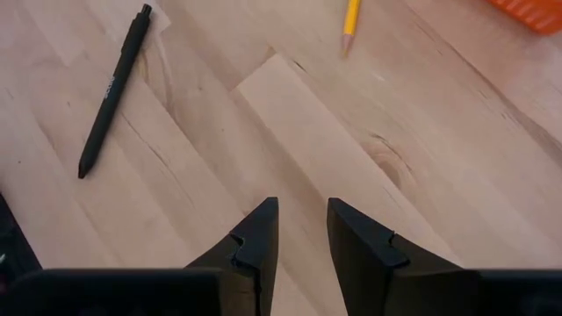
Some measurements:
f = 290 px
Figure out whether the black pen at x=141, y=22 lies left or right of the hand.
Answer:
Left
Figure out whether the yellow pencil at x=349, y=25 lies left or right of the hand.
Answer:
Right
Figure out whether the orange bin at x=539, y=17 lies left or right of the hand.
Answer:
Right
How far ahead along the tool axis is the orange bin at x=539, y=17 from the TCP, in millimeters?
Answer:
100mm
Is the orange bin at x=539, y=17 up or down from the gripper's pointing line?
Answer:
Up
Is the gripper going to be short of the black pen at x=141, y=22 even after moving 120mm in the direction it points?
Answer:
Yes
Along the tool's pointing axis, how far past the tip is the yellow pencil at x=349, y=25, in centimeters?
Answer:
12.6cm
